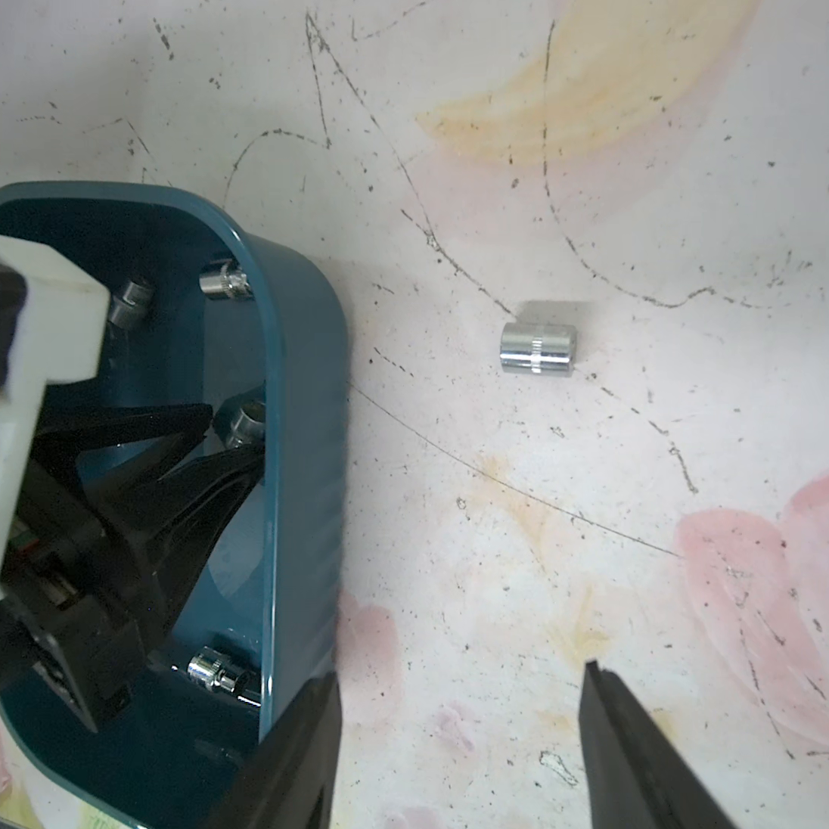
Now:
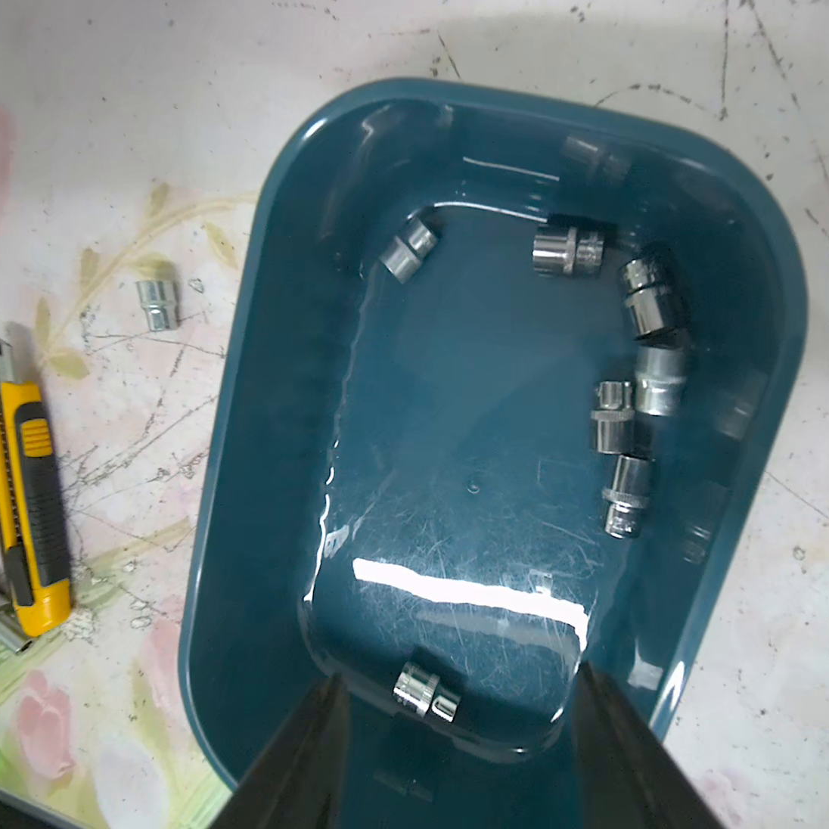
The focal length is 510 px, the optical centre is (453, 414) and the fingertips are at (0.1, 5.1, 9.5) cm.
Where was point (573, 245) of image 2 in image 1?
[225, 277]
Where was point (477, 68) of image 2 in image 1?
[158, 142]
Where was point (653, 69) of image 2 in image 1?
[273, 117]
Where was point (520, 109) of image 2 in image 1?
[74, 194]
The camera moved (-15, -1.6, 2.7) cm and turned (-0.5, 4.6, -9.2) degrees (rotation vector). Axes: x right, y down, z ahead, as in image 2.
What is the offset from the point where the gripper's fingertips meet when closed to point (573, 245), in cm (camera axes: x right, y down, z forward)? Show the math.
Same point in image 1: (225, 277)
Lens distortion: small
Corrected for the turn = (225, 277) rotated by (0.5, -4.6, 9.2) degrees = (200, 227)
Disparity in x = 200 − 573 = -373 px
Pixels from centre = 200 − 453 = -253 px
Depth = (focal length × move right − pixels from centre × move ahead) / disparity = (510 × (-15) − (-253) × 2.7) / (-373) = (-7650 − (-683.1)) / (-373) = -6966.9 / (-373) = 18.7 cm
Right of the camera ≈ 4.4 cm
Down from the camera ≈ -5.8 cm
From the fingertips = (right, down, depth) − fingertips = (4.4, -5.8, 18.7) − (0.1, 5.1, 9.5) = (4.3, -10.9, 9.2) cm
Would closing now pinch that exact spot? no
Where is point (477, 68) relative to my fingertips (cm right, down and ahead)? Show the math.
Same point in image 1: (158, 142)
Lens distortion: small
Corrected for the turn = (158, 142) rotated by (0.5, -4.6, 9.2) degrees = (150, 73)
Disparity in x = 150 − 477 = -327 px
Pixels from centre = 150 − 453 = -303 px
Depth = (focal length × move right − pixels from centre × move ahead) / disparity = (510 × (-15) − (-303) × 2.7) / (-327) = (-7650 − (-818.1)) / (-327) = -6831.9 / (-327) = 20.9 cm
Right of the camera ≈ 1.0 cm
Down from the camera ≈ -13.2 cm
From the fingertips = (right, down, depth) − fingertips = (1.0, -13.2, 20.9) − (0.1, 5.1, 9.5) = (0.9, -18.3, 11.4) cm
Would closing now pinch that exact spot? no
